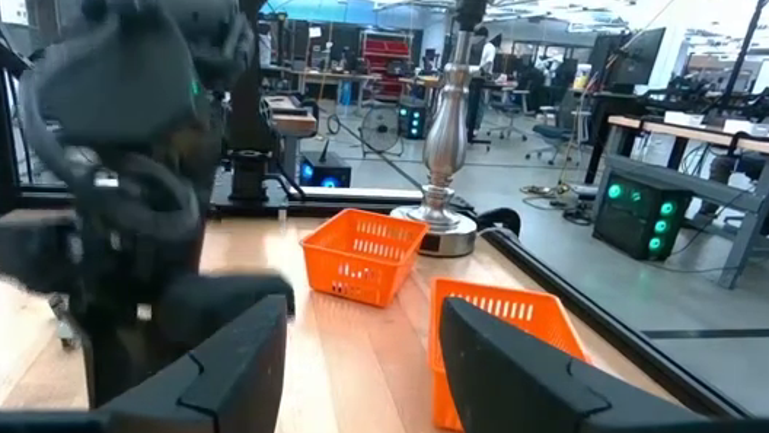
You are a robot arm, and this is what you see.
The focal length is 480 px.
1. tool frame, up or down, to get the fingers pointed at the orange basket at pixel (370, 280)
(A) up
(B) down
(B)
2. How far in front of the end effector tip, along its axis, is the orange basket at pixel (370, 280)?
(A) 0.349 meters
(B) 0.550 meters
(A)
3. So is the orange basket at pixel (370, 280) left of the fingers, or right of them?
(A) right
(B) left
(A)
